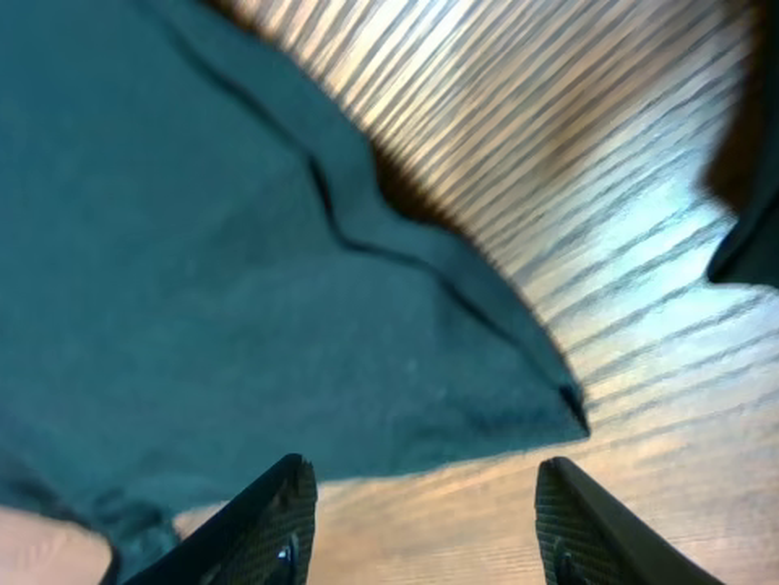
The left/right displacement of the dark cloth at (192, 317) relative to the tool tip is 8.2 cm to the left.
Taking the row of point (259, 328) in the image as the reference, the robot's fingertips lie below it.
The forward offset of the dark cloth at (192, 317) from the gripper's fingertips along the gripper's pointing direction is 9.2 cm.
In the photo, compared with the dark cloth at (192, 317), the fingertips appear lower.
